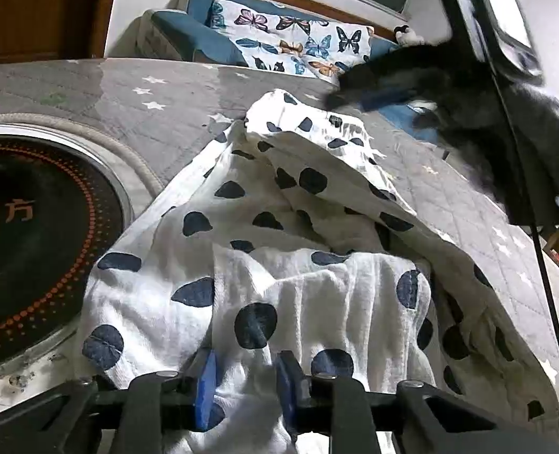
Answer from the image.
Question: is the spot at (275, 320) closer than 9.3in to the camera
True or false?
Answer: True.

Question: is the spot at (182, 161) closer than 27in to the camera
True or false?
Answer: True.

Question: is the spot at (170, 246) closer than 10in to the camera
True or false?
Answer: True.

Question: is the spot at (25, 16) closer than 30in to the camera
True or false?
Answer: False.

